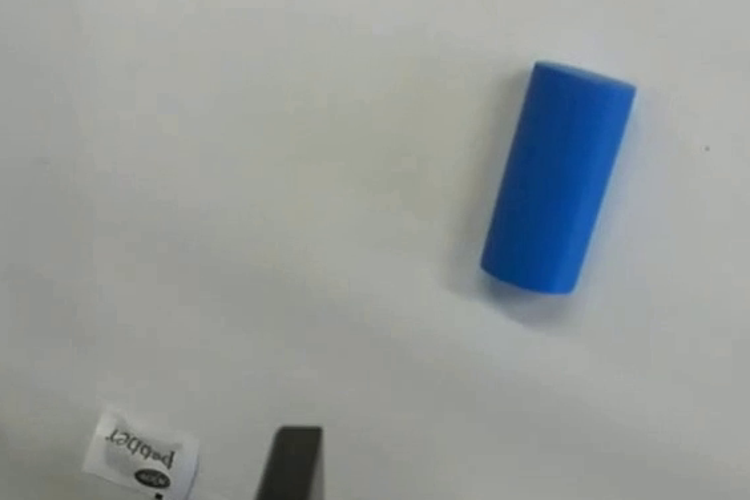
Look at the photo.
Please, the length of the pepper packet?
It's about 3.8 centimeters long.
